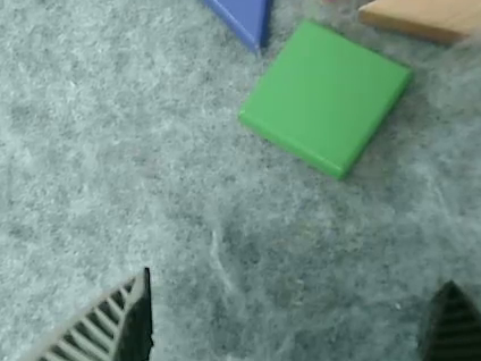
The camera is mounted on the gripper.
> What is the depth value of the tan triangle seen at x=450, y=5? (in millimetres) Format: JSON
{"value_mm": 140}
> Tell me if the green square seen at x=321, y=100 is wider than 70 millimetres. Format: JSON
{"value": false}
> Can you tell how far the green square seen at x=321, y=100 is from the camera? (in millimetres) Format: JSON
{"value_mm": 143}
